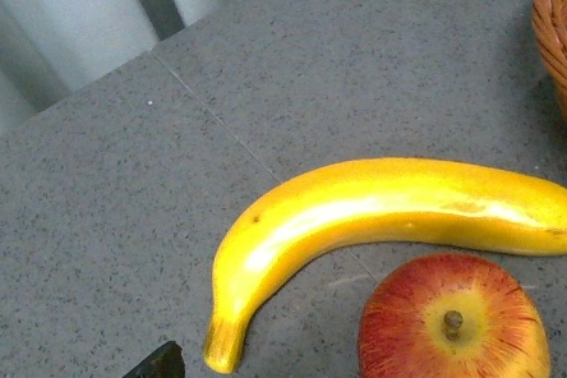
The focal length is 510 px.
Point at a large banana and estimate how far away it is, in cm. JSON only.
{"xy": [379, 199], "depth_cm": 23.6}
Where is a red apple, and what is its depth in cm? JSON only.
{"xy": [452, 344], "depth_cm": 17.2}
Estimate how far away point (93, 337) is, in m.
0.256
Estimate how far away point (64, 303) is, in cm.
26.8
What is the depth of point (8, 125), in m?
0.353
